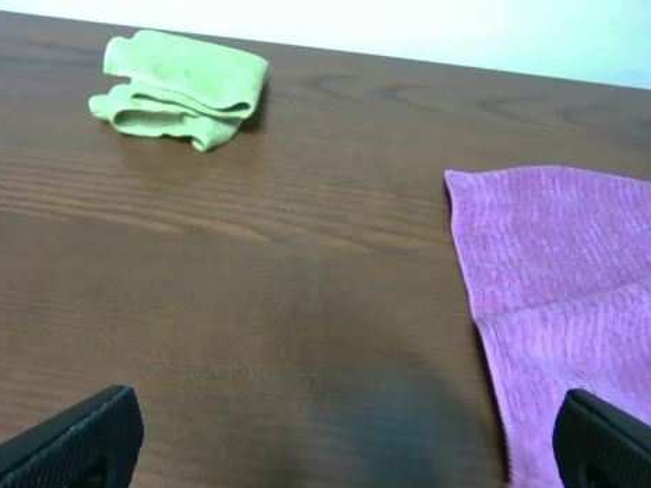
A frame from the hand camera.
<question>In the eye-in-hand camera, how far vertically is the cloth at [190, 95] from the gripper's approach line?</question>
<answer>24 millimeters up</answer>
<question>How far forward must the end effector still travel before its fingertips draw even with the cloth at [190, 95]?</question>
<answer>around 320 millimeters</answer>
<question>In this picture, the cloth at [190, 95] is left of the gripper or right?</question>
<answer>left</answer>
